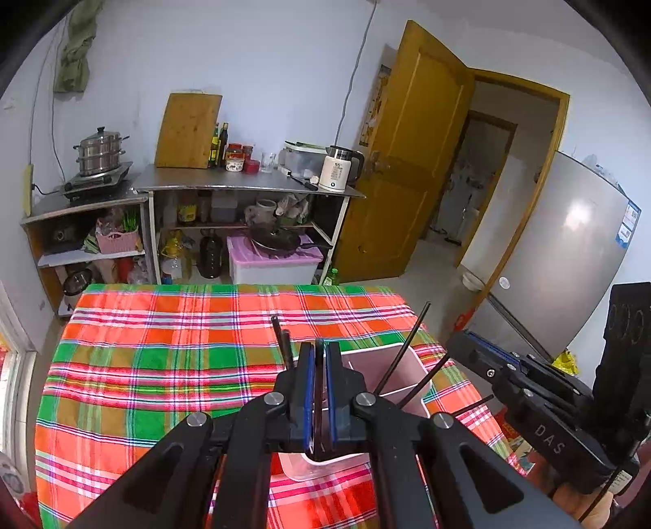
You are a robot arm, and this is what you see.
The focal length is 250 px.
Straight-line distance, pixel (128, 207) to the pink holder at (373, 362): 1.17 m.
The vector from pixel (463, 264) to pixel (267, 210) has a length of 2.50 m.
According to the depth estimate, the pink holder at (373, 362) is 0.26 m from the camera.
